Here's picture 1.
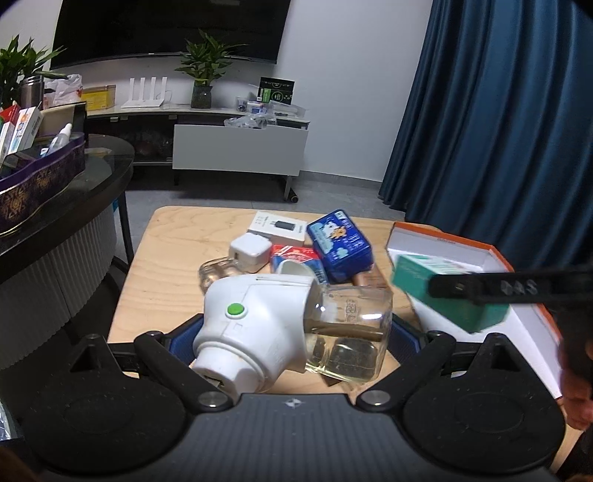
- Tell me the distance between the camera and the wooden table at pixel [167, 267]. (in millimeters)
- 307 millimetres
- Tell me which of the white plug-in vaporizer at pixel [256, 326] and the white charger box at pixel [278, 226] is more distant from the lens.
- the white charger box
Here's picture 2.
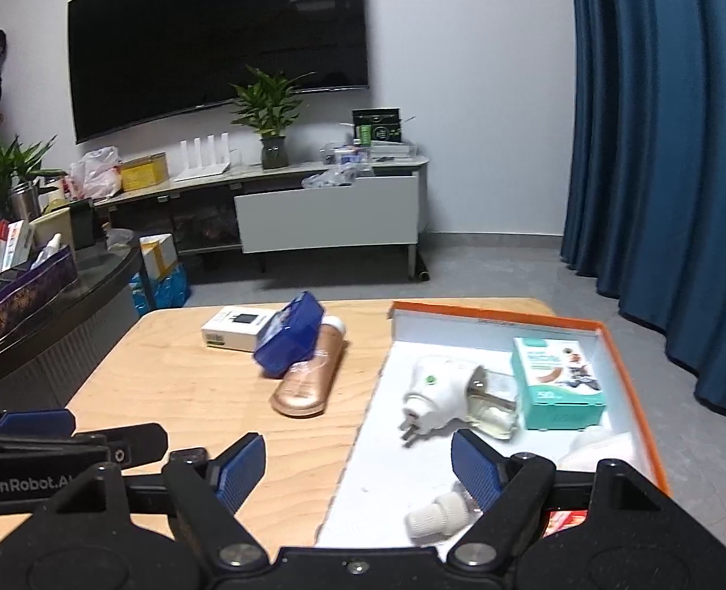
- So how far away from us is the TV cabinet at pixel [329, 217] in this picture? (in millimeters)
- 1305 millimetres
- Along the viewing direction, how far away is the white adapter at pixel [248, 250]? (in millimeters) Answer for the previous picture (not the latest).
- 319 millimetres
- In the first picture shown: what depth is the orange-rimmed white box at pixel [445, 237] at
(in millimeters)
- 433 millimetres
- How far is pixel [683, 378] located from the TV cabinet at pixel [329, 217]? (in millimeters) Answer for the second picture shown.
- 1231 millimetres
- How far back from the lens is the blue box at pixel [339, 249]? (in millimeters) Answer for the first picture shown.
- 333 millimetres
